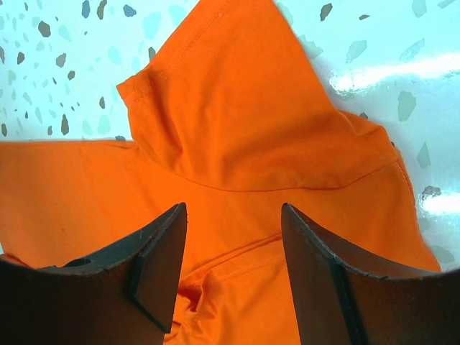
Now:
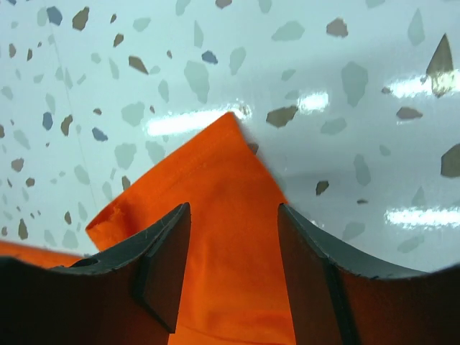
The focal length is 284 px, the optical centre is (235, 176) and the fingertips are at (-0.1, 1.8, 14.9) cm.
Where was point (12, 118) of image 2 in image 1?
[57, 14]
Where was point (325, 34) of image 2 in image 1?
out of view
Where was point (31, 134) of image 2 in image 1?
[72, 26]
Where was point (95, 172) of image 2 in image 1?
[126, 50]
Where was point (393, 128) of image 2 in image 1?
out of view
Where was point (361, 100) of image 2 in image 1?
out of view
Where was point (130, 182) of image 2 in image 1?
[155, 52]
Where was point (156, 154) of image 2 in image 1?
[178, 16]
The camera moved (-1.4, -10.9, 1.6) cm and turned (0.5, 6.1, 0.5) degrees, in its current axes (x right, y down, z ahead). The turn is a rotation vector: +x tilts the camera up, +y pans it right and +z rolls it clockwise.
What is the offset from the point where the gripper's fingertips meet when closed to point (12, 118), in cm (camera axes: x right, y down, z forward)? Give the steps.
Same point in image 1: (57, 14)
Lens distortion: small
Corrected for the turn = (57, 14) rotated by (-0.5, -6.1, -0.5) degrees = (11, 7)
Disparity in y = 7 − 118 = -111 px
Pixels from centre = 7 − 176 = -169 px
Depth = (focal length × move down − pixels from centre × move ahead) / disparity = (284 × (-10.9) − (-169) × 1.6) / (-111) = (-3095.6 − (-270.4)) / (-111) = -2825.2 / (-111) = 25.5 cm
Right of the camera ≈ -20.4 cm
Down from the camera ≈ -5.4 cm
Offset = (right, down, depth) − fingertips = (-20.4, -5.4, 25.5) − (-0.1, 1.8, 14.9) = (-20.3, -7.2, 10.6) cm
Between the fingers? no
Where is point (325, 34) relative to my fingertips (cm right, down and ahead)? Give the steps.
Same point in image 1: out of view, so can't triangulate
Depth ≈ 14.6 cm
Right of the camera = (x − centre x) × depth / focal length = (325 − 235) × 14.6 / 284 = 4.6 cm
Down from the camera = (y − centre y) × depth / focal length = (34 − 176) × 14.6 / 284 = -7.3 cm
Offset = (right, down, depth) − fingertips = (4.6, -7.3, 14.6) − (-0.1, 1.8, 14.9) = (4.7, -9.1, -0.3) cm
Between the fingers? no
